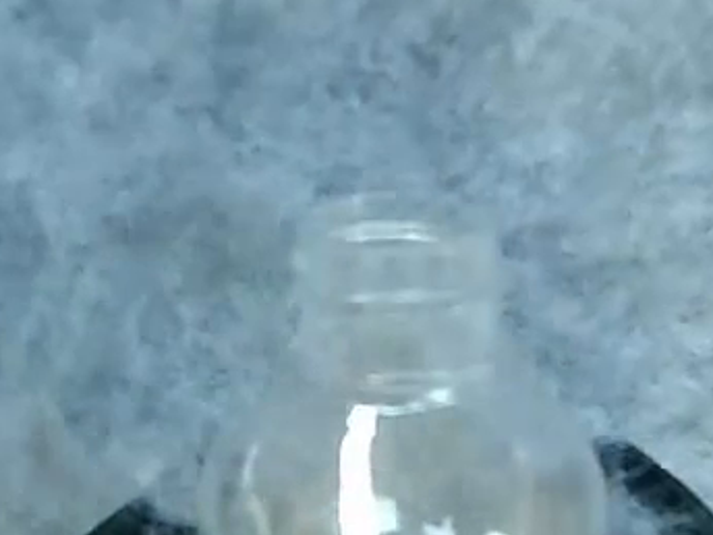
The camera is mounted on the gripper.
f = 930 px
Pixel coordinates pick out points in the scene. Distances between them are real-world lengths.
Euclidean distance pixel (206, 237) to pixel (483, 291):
3.1 cm
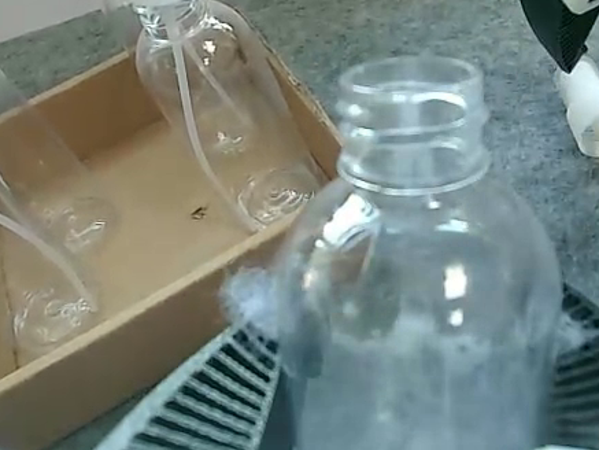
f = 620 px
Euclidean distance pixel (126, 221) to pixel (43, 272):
4.1 cm
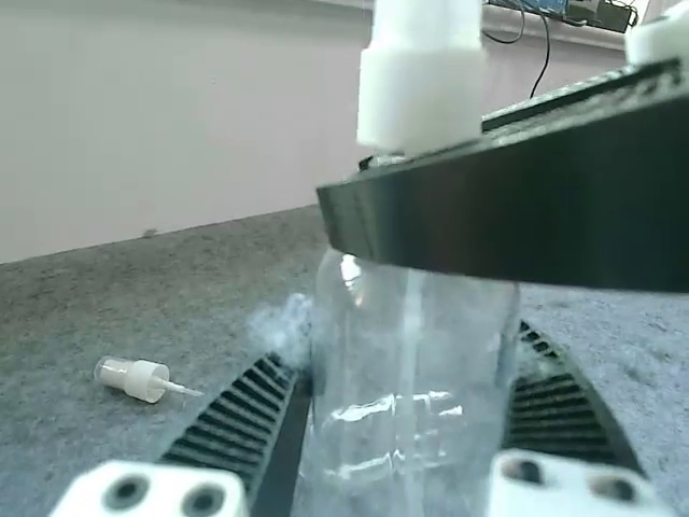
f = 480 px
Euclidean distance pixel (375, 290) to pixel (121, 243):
43.8 cm
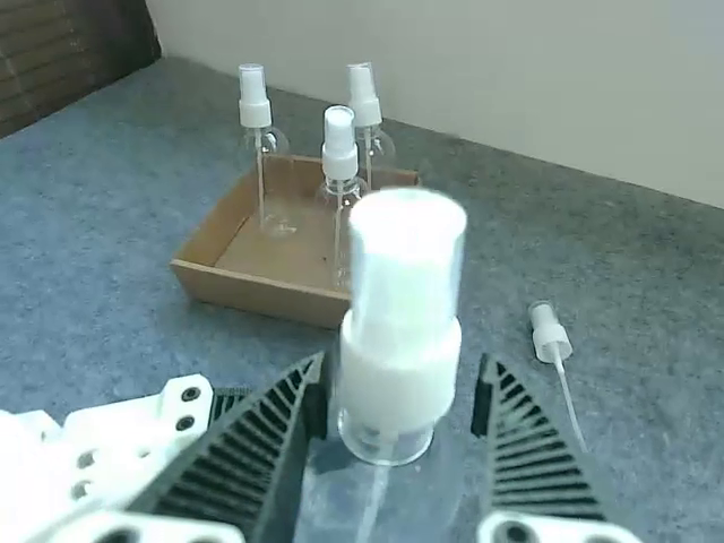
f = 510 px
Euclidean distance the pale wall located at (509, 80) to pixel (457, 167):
9.0 cm
